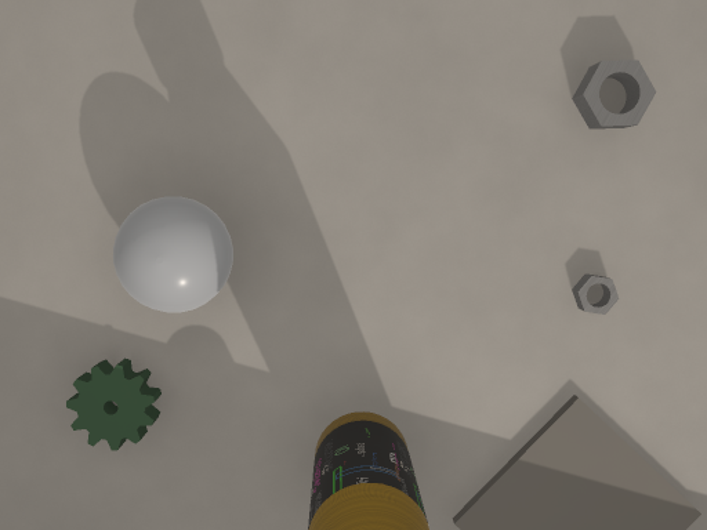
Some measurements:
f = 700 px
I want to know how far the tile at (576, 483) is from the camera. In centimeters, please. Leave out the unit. 38.1
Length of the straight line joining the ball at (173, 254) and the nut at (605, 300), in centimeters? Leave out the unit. 22.4
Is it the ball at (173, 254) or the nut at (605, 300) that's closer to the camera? ball
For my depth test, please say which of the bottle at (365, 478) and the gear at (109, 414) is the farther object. gear
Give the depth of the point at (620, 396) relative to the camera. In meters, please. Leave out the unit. 0.383
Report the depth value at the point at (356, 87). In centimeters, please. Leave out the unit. 36.2
